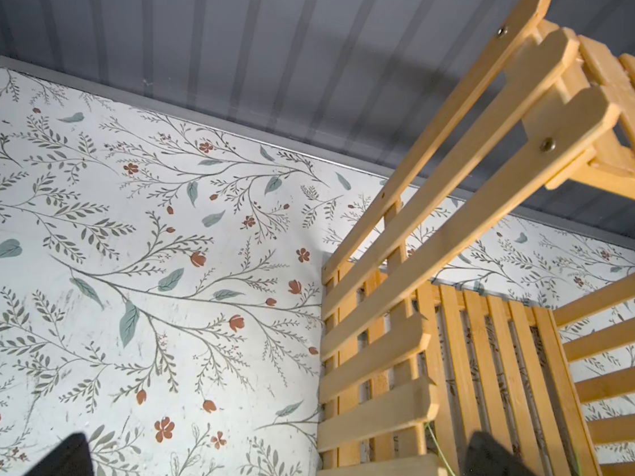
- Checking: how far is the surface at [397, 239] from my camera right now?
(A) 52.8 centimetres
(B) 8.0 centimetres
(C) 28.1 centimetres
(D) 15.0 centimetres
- (C) 28.1 centimetres
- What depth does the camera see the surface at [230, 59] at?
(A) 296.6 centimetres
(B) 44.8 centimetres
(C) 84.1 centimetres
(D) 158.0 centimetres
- (B) 44.8 centimetres
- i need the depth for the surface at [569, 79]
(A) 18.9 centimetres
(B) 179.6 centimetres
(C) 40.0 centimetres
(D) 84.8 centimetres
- (A) 18.9 centimetres
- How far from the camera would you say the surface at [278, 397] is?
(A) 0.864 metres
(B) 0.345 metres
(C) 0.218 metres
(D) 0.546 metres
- (B) 0.345 metres
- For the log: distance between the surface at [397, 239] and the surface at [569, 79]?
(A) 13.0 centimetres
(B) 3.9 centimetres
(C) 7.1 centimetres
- (A) 13.0 centimetres
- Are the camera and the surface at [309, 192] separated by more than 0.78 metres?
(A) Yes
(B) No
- (B) No
